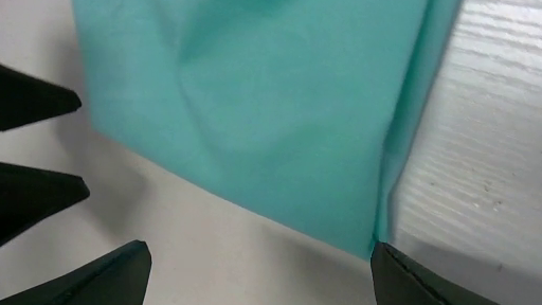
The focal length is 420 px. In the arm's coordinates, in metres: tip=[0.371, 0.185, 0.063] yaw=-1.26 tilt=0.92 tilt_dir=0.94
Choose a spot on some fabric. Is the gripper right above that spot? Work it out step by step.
Fabric: pixel (267, 72)
Spot straight below the gripper: (319, 231)
Error right in the picture ~ -0.025 m
Error up in the picture ~ 0.067 m
Picture right, in the arm's axes = (cos(yaw), sin(yaw)) = (cos(-1.26), sin(-1.26)) = (0.306, -0.952)
Picture up, in the arm's axes = (-sin(yaw), cos(yaw)) = (0.952, 0.306)
Move = error right * picture right + error up * picture up = -0.025 * (0.306, -0.952) + 0.067 * (0.952, 0.306) = (0.056, 0.044) m
Target = tip + move = (0.371, 0.185) + (0.056, 0.044) = (0.427, 0.229) m
Length of the move = sqrt(0.056**2 + 0.044**2) = 0.071 m
Lined up (within 0.02 m)? 0.071 >= 0.02, so no
